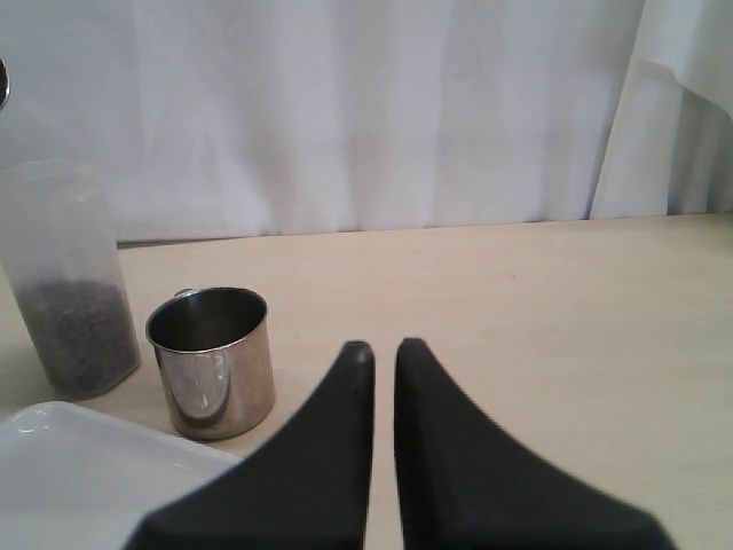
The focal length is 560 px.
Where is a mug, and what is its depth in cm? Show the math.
Position in the image: (207, 335)
Endpoints: (204, 289), (217, 439)
Size in pixels = √((217 - 204)² + (439 - 289)²) = 151 px
Real size ≈ 11.0 cm
Distance = focal length × real size / size in pixels = 560 × 11.0 / 151 = 40.8 cm
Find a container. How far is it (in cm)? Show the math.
Position in the image: (60, 260)
Endpoints: (39, 162), (88, 396)
Size in pixels = √((88 - 39)² + (396 - 162)²) = 239 px
Real size ≈ 18.5 cm
Distance = focal length × real size / size in pixels = 560 × 18.5 / 239 = 43.3 cm
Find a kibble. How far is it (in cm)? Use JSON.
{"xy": [77, 320], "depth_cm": 41.8}
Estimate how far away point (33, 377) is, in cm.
47.5
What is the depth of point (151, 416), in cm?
43.0
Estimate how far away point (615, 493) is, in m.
0.36
